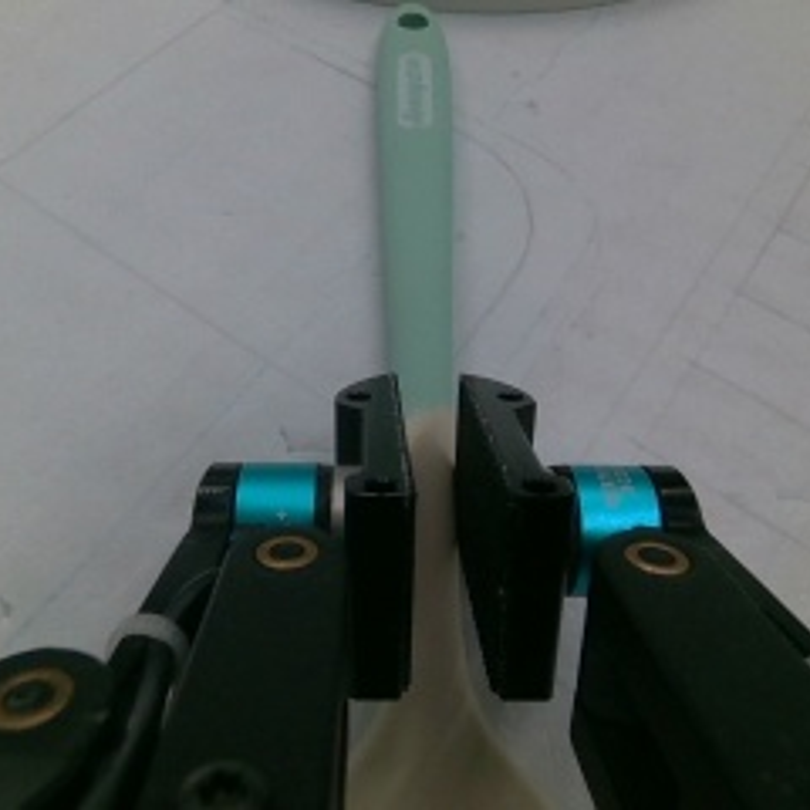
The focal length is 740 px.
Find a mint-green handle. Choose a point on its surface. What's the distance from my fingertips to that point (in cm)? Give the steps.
Where the fingertips would meet: pixel (420, 453), depth ≈ 11.4 cm
Mint-green handle: pixel (413, 79), depth ≈ 15.1 cm
Forward = object depth − fingertip depth = 15.1 − 11.4 = 3.7 cm
Right of the fingertips ≈ 0.2 cm
Down from the fingertips ≈ -7.5 cm
Total distance = √(forward² + right² + down²) = √(3.7² + 0.2² + (-7.5)²) = 8.4 cm
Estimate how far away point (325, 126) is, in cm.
15.4
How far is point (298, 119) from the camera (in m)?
0.155
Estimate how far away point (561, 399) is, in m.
0.122
